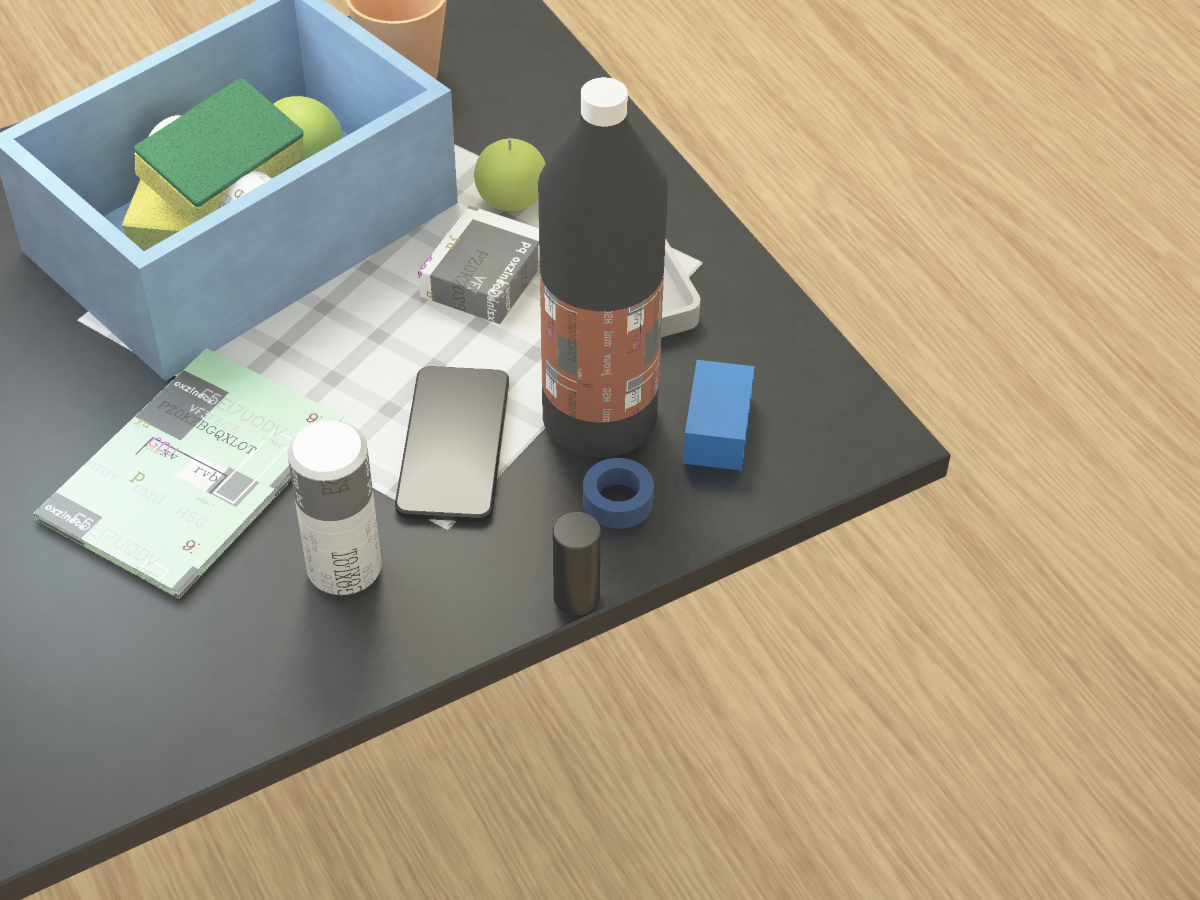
What distance separates the sponge @ x=217, y=149 from the book @ x=185, y=473 (cm)? Number only. 27
Work out how far the sponge @ x=217, y=149 is from the camera's viewpoint. In cm, please. Number only. 156
Now find how far the box @ x=482, y=265 is from the cylinder @ x=576, y=563. In cm, please. Number only. 33
i need the depth for the book @ x=185, y=473
In cm, please. Number only. 145
Estimate the distance between the camera and the cylinder @ x=576, y=563. In cm, please. Number only. 134
So how far away from us is the spot at x=1010, y=536 in this picture (cm)? Number only. 243
